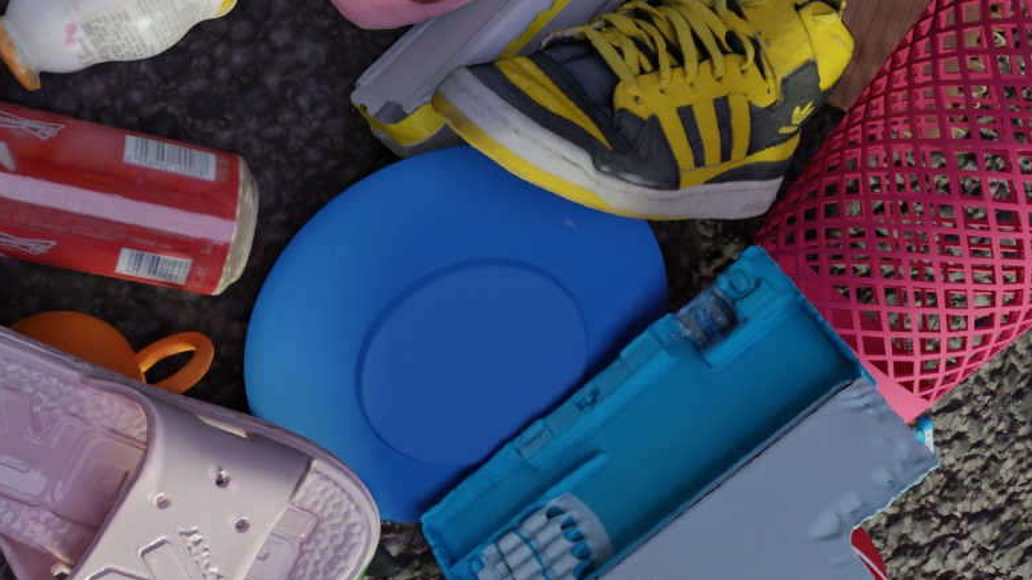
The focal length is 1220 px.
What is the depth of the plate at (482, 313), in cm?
61.7
